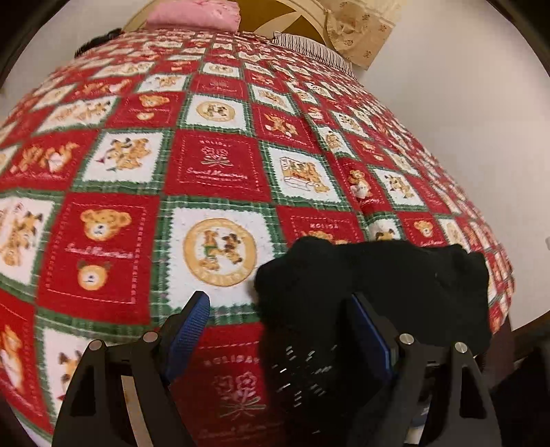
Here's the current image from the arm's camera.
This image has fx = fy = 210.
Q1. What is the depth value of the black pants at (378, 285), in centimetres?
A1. Close to 12 cm.

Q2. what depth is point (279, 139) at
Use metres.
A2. Looks like 0.24 m.

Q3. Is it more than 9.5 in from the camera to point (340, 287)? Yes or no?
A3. No.

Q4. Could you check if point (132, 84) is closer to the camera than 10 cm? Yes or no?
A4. No.

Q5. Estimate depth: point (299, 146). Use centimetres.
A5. It's 25 cm away.

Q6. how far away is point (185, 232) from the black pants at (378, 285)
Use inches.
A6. Roughly 5 in in a straight line.

